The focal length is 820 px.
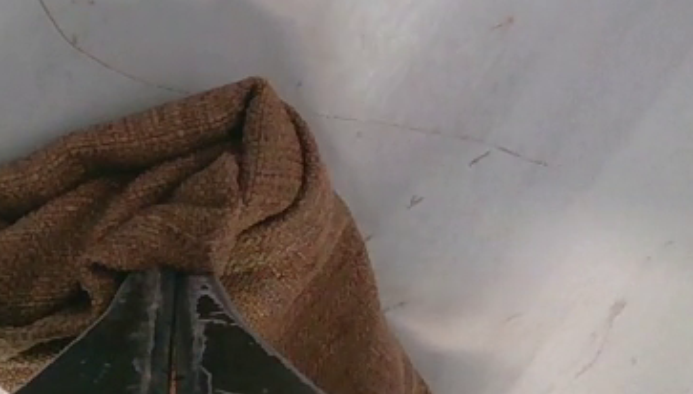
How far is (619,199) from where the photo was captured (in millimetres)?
264

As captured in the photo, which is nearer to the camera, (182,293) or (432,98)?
(182,293)

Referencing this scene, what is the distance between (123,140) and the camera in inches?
5.18

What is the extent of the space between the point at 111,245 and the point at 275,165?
0.03 meters

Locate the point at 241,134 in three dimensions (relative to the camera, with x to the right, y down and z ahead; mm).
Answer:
(-18, -11, 141)

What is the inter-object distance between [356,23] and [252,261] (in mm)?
48

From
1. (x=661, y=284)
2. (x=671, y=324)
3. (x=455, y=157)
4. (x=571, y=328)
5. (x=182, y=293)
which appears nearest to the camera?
(x=182, y=293)

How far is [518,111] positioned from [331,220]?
0.220 ft

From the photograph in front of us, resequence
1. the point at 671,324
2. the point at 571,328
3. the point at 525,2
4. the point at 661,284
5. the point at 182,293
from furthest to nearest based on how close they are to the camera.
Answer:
the point at 671,324 → the point at 661,284 → the point at 571,328 → the point at 525,2 → the point at 182,293

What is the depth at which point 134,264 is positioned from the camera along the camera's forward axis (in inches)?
5.02

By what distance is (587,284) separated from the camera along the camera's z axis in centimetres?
28.9

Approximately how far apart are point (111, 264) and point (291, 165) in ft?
0.12

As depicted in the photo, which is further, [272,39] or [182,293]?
[272,39]

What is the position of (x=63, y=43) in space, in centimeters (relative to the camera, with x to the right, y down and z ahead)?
(-4.3, -2.4, 12.0)

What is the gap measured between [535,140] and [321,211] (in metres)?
0.09

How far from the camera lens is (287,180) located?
0.14 meters

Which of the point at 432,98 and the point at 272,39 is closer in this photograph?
the point at 272,39

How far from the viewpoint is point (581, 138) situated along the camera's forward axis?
22.8cm

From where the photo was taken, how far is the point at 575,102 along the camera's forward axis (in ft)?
0.71

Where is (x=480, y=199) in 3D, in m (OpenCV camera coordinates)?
(0.032, 0.001, 0.218)

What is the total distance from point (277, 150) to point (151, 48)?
0.090 feet

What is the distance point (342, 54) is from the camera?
0.16 metres

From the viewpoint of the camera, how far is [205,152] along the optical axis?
139 mm
